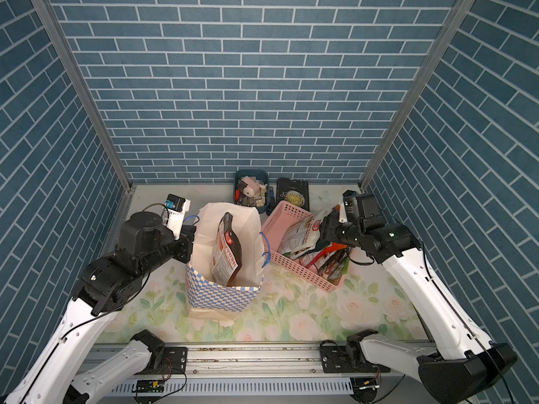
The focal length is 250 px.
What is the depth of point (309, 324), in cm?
82.6
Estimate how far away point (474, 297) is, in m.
0.691
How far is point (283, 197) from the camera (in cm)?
116.6
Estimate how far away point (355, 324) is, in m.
0.829
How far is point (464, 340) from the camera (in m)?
0.391
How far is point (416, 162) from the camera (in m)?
0.919
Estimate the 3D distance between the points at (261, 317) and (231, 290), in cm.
27.7
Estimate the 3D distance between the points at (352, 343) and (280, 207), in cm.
55.0
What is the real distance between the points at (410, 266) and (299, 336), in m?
0.479
